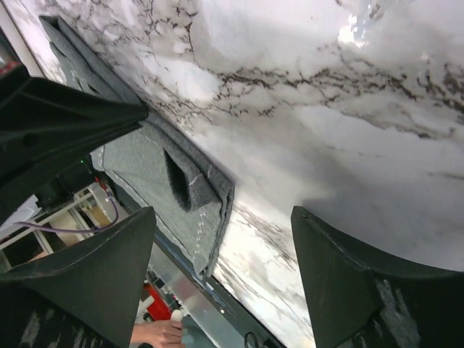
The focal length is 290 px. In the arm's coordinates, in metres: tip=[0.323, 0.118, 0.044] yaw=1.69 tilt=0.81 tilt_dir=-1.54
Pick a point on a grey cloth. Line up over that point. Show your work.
Grey cloth: pixel (154, 162)
Going straight down, the gripper lands at: (261, 182)
Gap right in the picture ≈ -0.126 m
Gap up in the picture ≈ -0.066 m (measured parallel to the ground, though from here the point appears above the landing spot)
Picture right, in the arm's axes = (cos(yaw), sin(yaw)) = (cos(1.69), sin(1.69)) = (-0.119, 0.993)
Picture up, in the arm's axes = (-sin(yaw), cos(yaw)) = (-0.993, -0.119)
Move = gap right × picture right + gap up × picture up = -0.126 × (-0.119, 0.993) + (-0.066) × (-0.993, -0.119) = (0.081, -0.117) m
Target = tip + move = (0.323, 0.118) + (0.081, -0.117) = (0.404, 0.001) m
Length of the move = √(0.081² + (-0.117)²) = 0.142 m
Already lined up (within 0.02 m)? 0.142 ≥ 0.02, so no
